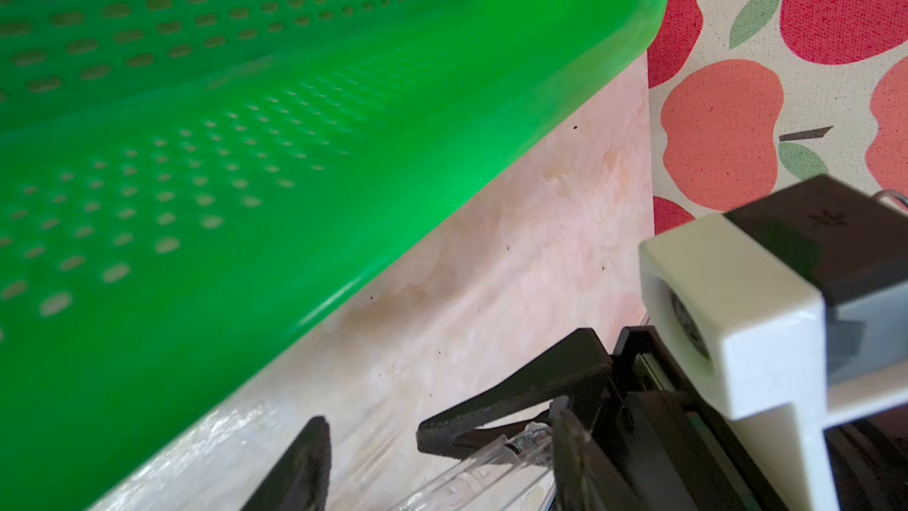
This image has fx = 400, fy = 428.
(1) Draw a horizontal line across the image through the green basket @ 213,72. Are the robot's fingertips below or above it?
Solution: Below.
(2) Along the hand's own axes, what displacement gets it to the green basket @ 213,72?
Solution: Left 7.6 centimetres, up 6.6 centimetres and forward 7.7 centimetres.
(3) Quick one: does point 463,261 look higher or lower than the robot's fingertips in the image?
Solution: Higher.
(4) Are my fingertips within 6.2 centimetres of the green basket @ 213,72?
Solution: Nope.
